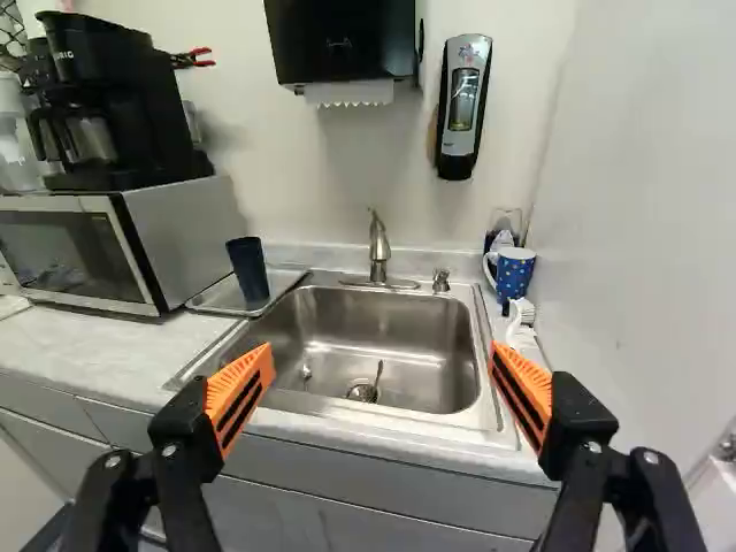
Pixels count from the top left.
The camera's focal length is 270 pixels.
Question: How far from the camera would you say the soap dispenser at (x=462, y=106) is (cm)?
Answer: ~63.4 cm

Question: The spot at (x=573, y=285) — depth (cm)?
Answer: ~48.5 cm

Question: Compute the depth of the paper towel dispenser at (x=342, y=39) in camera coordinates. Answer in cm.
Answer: ~50.9 cm

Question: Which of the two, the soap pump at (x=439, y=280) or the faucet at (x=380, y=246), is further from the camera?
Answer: the soap pump

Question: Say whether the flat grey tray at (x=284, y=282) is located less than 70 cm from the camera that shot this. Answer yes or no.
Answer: no

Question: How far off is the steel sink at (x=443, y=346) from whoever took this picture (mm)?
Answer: ~832 mm

